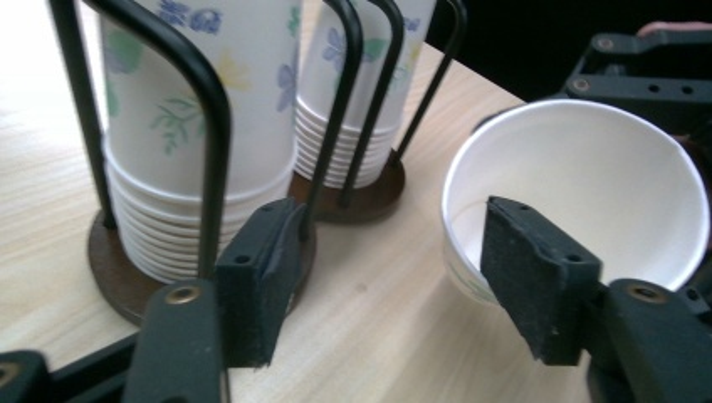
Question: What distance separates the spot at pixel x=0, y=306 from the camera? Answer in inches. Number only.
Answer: 5.8

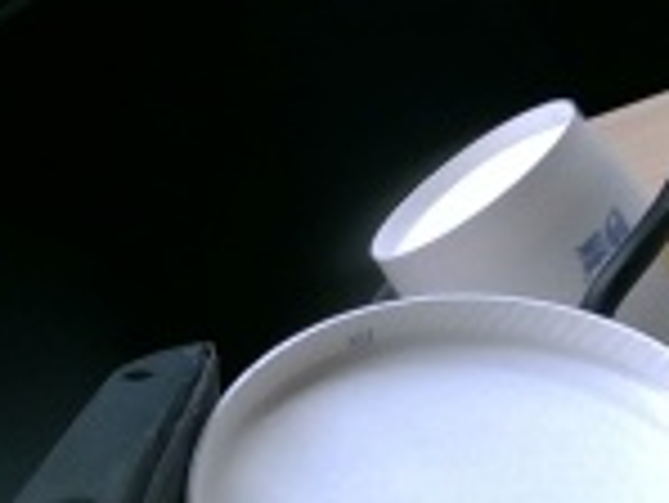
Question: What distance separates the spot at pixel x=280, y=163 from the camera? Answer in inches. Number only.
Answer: 52.4

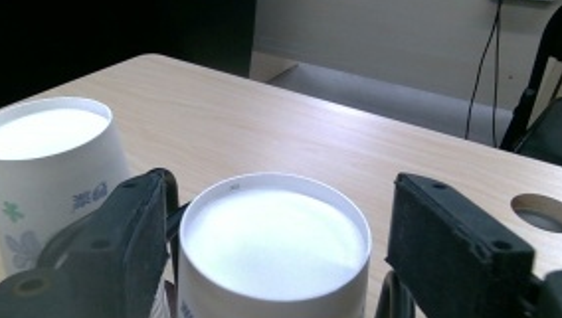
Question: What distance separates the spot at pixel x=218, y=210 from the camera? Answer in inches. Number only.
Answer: 4.4

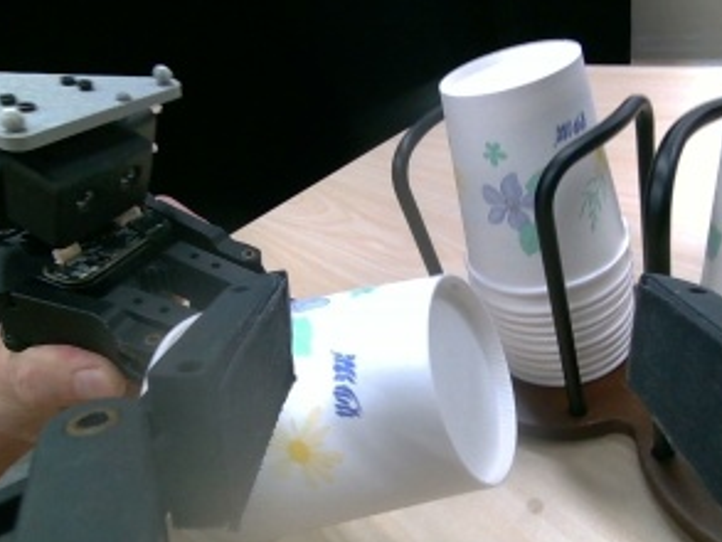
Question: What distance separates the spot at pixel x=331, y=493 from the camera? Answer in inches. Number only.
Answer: 4.9

